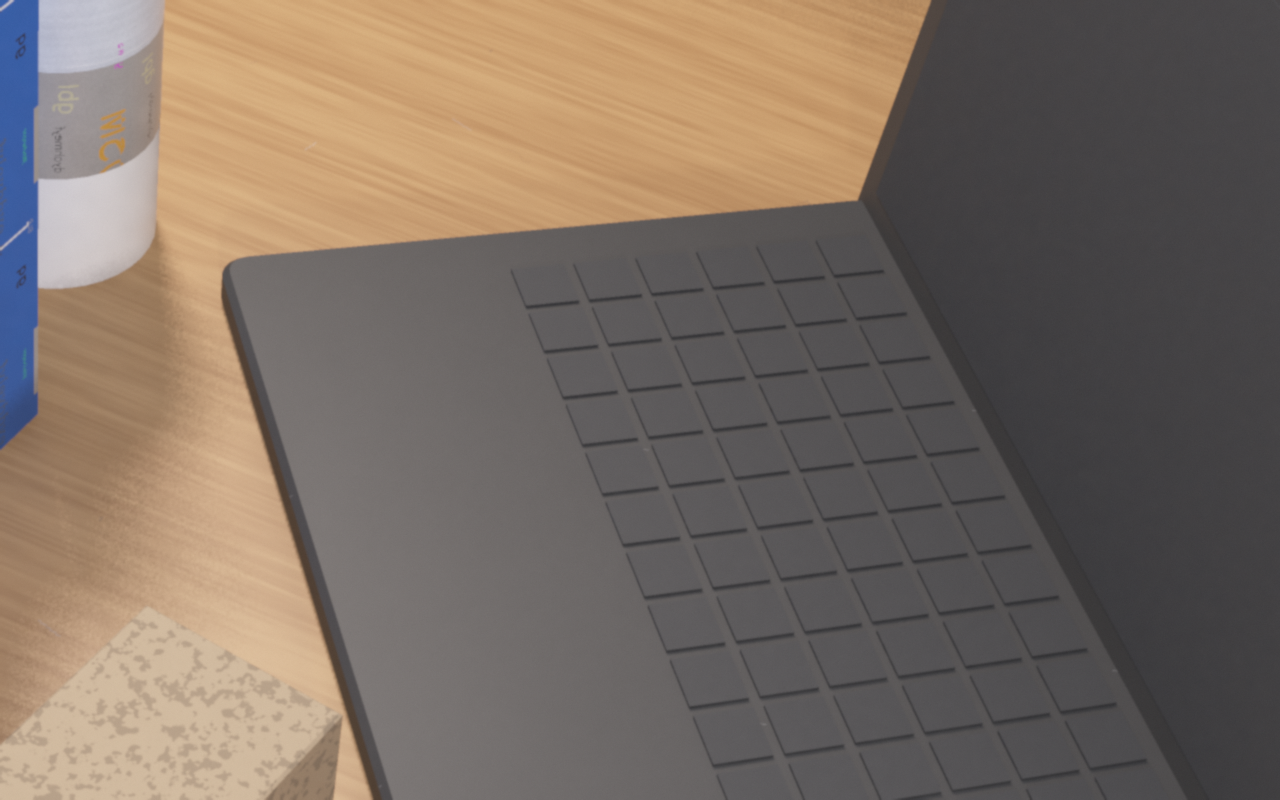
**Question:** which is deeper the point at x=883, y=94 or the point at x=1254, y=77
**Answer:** point at x=883, y=94

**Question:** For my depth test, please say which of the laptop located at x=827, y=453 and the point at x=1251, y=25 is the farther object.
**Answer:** laptop located at x=827, y=453

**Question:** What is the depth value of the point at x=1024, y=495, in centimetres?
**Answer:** 81.1

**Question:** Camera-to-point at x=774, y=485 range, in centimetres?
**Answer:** 80.0

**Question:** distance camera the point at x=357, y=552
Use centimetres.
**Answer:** 76.1

